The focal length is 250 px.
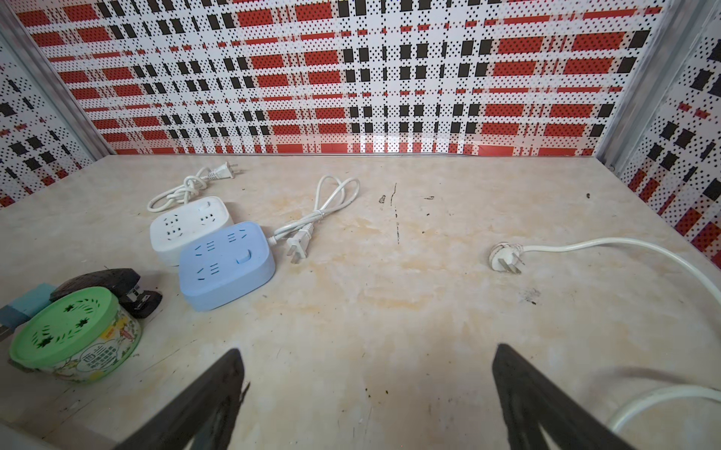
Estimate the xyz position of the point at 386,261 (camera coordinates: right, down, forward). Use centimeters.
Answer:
(2.7, 4.9, 31.5)

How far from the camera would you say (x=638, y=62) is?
1.352ft

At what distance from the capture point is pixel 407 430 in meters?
0.189

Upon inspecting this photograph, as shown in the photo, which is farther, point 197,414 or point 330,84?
point 330,84

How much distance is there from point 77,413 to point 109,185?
485 millimetres

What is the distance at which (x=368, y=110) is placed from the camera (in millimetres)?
551

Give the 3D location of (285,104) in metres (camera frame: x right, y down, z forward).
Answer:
(-0.179, -0.243, 0.567)

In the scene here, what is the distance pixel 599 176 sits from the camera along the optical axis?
0.416 metres

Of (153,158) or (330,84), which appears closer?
(330,84)

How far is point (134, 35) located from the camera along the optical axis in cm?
51.7

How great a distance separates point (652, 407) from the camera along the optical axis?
7.39 inches

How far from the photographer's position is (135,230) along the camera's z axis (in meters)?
0.401

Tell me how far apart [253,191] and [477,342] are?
417 millimetres

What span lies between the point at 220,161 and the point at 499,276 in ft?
1.939

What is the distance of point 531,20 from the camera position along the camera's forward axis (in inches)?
16.25

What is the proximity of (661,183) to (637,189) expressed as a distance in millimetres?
48

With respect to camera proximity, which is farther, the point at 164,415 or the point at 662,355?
the point at 662,355
